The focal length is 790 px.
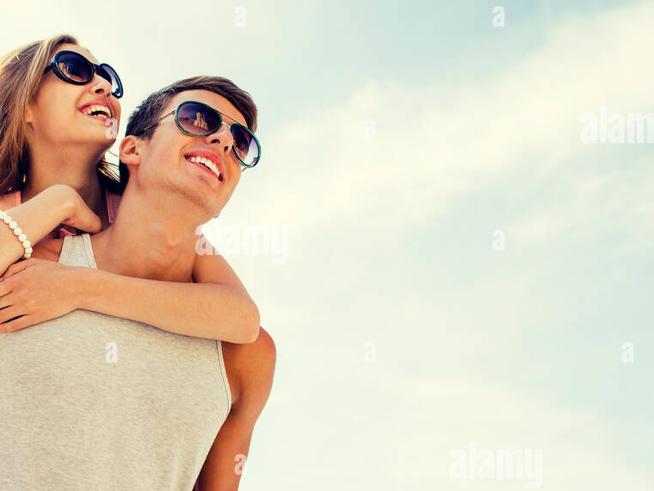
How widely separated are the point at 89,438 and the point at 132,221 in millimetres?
1177

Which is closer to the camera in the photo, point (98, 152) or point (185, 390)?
point (185, 390)

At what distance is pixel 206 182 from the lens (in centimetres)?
390

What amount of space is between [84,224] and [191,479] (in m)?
1.34

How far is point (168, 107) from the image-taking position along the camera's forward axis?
4.26 metres

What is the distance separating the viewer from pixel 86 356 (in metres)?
3.29

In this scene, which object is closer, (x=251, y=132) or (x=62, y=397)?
(x=62, y=397)

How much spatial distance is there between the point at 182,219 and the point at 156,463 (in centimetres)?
119

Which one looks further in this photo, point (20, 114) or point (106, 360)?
point (20, 114)

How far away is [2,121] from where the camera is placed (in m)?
4.19

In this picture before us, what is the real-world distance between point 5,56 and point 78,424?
2.42m

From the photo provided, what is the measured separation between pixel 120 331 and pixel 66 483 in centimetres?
70

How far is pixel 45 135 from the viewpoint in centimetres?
425

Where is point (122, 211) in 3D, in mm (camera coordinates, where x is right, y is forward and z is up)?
(-1036, 3947, 174)

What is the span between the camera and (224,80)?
14.5ft

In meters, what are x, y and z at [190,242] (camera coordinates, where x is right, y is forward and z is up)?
(-0.69, 3.98, 0.02)

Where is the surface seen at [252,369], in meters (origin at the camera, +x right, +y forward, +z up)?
(-0.38, 3.97, -0.62)

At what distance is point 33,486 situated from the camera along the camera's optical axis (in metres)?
3.02

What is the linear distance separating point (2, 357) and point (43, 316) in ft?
0.85

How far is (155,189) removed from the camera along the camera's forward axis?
3866 mm

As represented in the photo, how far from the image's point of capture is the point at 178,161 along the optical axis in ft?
12.9
